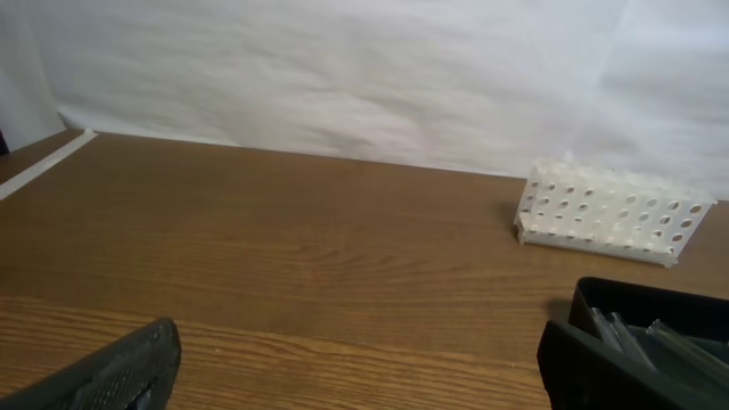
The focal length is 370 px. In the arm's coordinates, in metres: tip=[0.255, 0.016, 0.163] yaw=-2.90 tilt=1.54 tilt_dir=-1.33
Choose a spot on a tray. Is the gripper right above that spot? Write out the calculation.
Tray: at (592, 298)
Where the gripper would land: below the image
Offset right in the image ≈ 0.218 m
Offset up in the image ≈ 0.202 m
Image right, in the arm's axes = (cos(yaw), sin(yaw)) = (cos(-2.90), sin(-2.90)) = (-0.971, -0.239)
Image up, in the arm's axes = (-sin(yaw), cos(yaw)) = (0.239, -0.971)
Move = offset right · image right + offset up · image up = 0.218 · (-0.971, -0.239) + 0.202 · (0.239, -0.971) = (-0.163, -0.248) m
Goal = tip + move = (0.255, 0.016) + (-0.163, -0.248) = (0.092, -0.232) m
Distance to move = √((-0.163)² + (-0.248)²) = 0.297 m
Lined up (within 0.02 m)? 0.297 ≥ 0.02, so no
